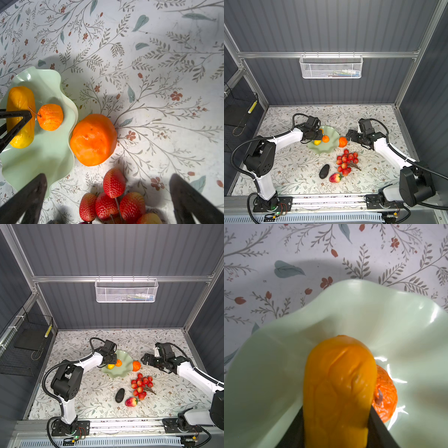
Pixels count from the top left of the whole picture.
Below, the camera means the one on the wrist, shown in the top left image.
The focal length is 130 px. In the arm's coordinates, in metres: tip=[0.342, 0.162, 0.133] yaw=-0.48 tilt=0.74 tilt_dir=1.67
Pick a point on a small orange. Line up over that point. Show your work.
Small orange: pixel (50, 117)
Going straight down, the gripper lands at: (141, 152)
Offset right in the picture ≈ -0.166 m
Offset up in the picture ≈ 0.056 m
Picture right, in the arm's axes = (cos(yaw), sin(yaw)) = (cos(-0.48), sin(-0.48)) = (0.887, -0.462)
Picture up, in the arm's axes = (-sin(yaw), cos(yaw)) = (0.462, 0.887)
Move = offset right · picture right + offset up · picture up = -0.166 · (0.887, -0.462) + 0.056 · (0.462, 0.887) = (-0.121, 0.126) m
Target = tip + move = (0.342, 0.162) + (-0.121, 0.126) = (0.221, 0.288) m
Distance to move = √((-0.121)² + 0.126²) = 0.175 m
Lined up to begin with (within 0.02 m)? 0.175 ≥ 0.02, so no
